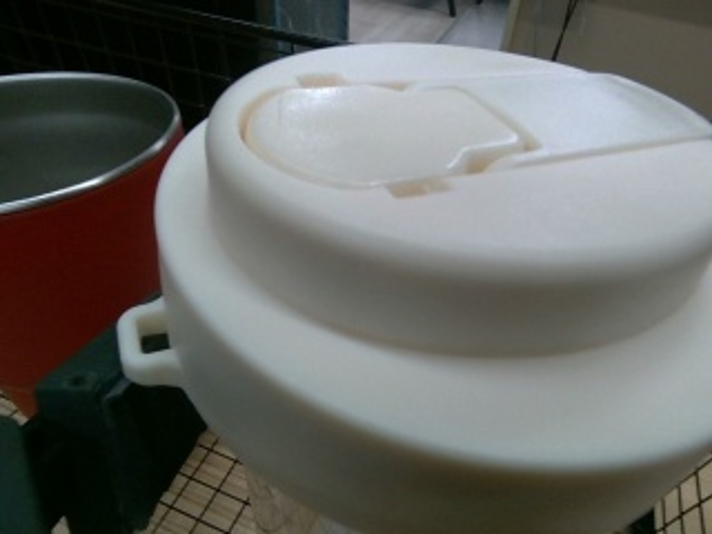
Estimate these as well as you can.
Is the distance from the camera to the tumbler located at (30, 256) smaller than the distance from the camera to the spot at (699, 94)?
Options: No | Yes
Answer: Yes
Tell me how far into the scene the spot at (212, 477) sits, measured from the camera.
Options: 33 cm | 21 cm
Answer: 21 cm
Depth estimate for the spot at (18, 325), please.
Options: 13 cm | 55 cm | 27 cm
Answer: 13 cm
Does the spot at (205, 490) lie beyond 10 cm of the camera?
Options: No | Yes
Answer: Yes
